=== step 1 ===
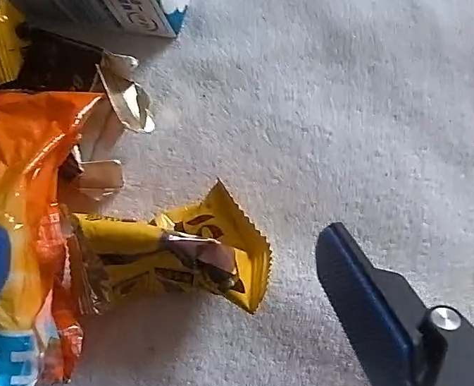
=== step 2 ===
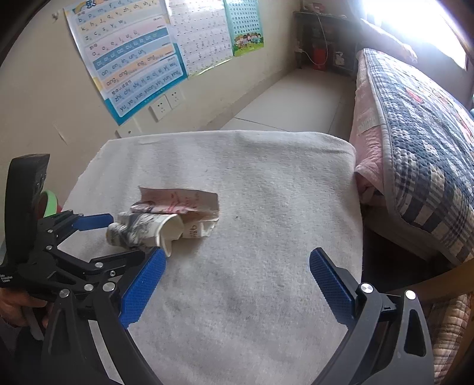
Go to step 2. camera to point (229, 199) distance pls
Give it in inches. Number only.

8.5

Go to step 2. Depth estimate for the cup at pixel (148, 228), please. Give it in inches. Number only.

5.9

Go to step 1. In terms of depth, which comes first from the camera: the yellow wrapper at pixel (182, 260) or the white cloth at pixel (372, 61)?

yellow wrapper

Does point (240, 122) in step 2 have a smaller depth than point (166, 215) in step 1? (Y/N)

N

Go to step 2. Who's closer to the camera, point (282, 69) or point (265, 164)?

point (265, 164)

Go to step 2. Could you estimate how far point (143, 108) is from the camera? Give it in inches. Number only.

23.2

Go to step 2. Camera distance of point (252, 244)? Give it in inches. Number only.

7.1

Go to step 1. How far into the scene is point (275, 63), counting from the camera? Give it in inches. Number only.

7.2

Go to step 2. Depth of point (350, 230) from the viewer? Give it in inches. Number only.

6.7

